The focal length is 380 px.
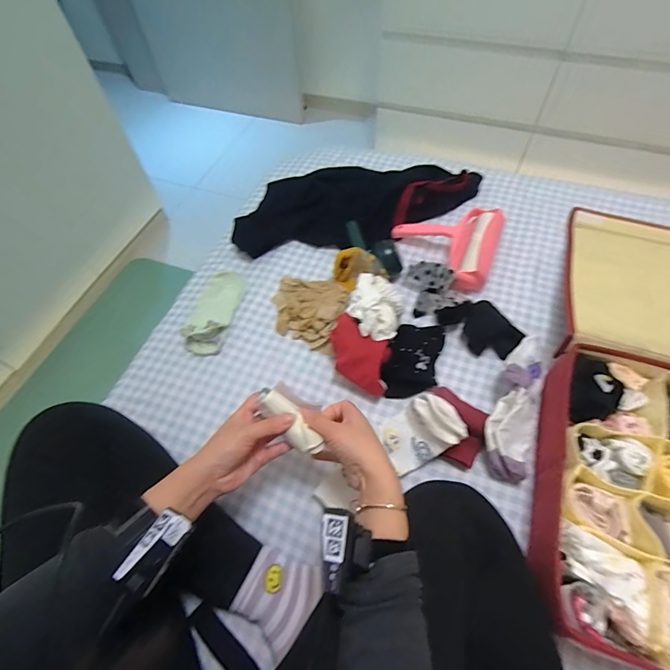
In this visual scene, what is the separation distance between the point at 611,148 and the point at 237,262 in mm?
1423

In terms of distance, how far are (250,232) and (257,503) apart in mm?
493

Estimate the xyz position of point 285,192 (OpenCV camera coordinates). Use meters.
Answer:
(-0.101, -0.292, 0.791)

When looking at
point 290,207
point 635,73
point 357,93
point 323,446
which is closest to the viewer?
point 323,446

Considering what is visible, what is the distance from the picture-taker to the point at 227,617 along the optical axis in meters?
0.484

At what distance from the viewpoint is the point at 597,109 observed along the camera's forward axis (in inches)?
51.24

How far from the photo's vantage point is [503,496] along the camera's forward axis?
521 mm

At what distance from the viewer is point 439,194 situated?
2.601 feet

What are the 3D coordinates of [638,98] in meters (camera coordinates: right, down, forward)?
(0.985, -0.766, 1.248)

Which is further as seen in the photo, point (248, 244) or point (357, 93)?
point (357, 93)

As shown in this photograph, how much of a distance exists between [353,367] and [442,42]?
1455 millimetres

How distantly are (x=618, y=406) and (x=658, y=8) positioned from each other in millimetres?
1290

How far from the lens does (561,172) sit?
1470 mm

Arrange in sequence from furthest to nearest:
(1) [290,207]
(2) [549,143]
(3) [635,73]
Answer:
(2) [549,143], (3) [635,73], (1) [290,207]

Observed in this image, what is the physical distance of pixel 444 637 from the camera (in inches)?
15.64

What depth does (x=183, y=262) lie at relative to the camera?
5.624ft

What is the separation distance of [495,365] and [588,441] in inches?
7.02

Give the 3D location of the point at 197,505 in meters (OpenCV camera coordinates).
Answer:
(-0.144, 0.179, 0.404)

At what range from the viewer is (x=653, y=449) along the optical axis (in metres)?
0.460

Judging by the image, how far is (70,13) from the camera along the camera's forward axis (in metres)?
1.648

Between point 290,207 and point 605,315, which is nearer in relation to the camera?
point 605,315

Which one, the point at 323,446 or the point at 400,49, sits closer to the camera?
the point at 323,446

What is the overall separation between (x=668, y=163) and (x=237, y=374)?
1621mm
